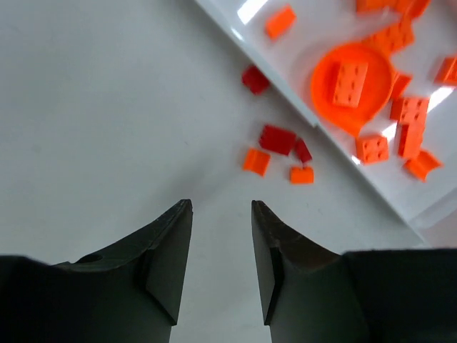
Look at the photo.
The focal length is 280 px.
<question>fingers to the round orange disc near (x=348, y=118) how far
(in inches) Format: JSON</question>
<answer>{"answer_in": 3.8}</answer>
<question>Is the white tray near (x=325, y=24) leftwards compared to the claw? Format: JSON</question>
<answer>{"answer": false}</answer>
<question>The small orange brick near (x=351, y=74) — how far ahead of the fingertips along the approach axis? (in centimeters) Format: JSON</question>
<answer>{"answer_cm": 6.5}</answer>
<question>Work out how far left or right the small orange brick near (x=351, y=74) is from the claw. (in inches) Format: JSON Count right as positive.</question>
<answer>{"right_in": 3.0}</answer>
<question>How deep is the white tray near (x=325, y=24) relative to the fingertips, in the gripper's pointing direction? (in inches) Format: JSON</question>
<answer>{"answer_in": 3.9}</answer>
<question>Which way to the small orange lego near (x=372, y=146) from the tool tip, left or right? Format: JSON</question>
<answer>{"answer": "right"}</answer>
